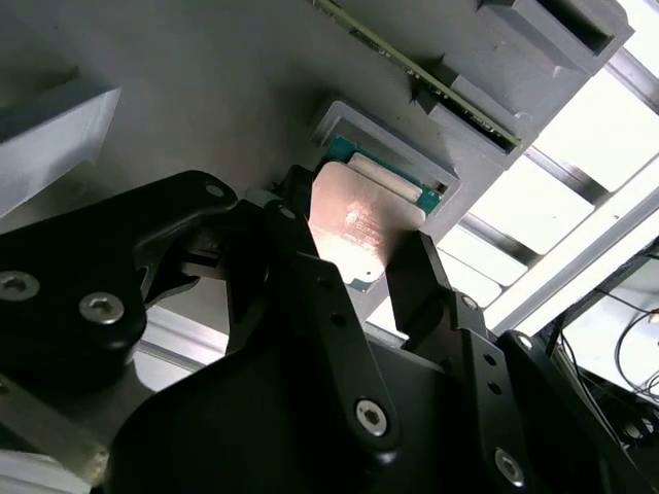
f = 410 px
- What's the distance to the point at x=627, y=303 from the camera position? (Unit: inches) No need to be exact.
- about 44 inches
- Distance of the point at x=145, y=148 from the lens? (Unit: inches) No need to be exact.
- about 6 inches
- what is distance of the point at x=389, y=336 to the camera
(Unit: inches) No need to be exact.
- about 9 inches
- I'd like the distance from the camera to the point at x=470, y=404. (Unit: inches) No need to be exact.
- about 3 inches
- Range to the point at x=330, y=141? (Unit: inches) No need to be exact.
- about 6 inches
